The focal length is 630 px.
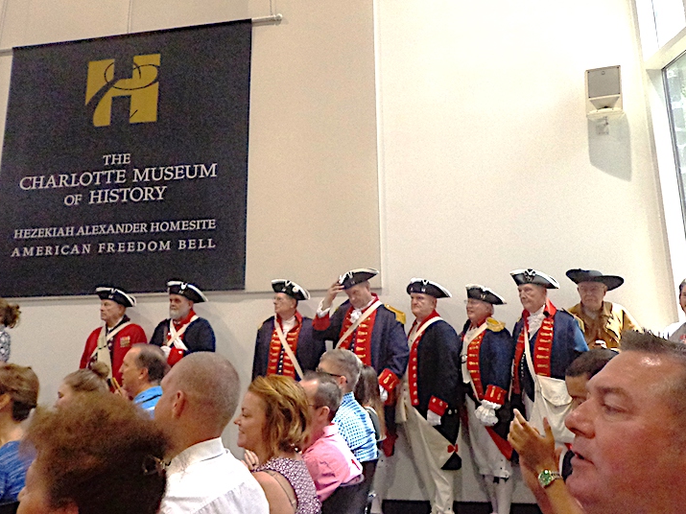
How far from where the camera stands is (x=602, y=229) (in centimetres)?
563

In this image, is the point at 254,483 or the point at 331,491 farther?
the point at 331,491

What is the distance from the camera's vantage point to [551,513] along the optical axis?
1.40 m

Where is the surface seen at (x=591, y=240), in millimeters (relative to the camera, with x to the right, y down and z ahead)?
(2233, -151, 5619)

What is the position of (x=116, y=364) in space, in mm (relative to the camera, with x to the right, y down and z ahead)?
(-2003, 955, 5575)

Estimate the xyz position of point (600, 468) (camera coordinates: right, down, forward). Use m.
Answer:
(0.43, 0.36, 1.05)

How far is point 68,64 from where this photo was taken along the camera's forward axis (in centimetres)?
696

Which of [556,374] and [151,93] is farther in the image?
[151,93]

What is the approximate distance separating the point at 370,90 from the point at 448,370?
295 cm

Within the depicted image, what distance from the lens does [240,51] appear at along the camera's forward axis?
6636 mm

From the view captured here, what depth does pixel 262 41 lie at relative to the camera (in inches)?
263

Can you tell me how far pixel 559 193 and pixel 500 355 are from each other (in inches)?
72.3

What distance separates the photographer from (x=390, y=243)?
595 cm

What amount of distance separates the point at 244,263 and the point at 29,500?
506 cm

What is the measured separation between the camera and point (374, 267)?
585 centimetres

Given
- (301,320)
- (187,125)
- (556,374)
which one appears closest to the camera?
(556,374)

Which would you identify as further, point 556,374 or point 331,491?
point 556,374

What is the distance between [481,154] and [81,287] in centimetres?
418

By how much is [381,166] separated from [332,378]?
369 cm

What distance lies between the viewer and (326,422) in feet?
8.45

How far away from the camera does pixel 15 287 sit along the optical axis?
21.3 feet

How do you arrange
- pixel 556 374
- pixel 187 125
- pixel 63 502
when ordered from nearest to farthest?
1. pixel 63 502
2. pixel 556 374
3. pixel 187 125

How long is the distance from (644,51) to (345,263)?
3.39m
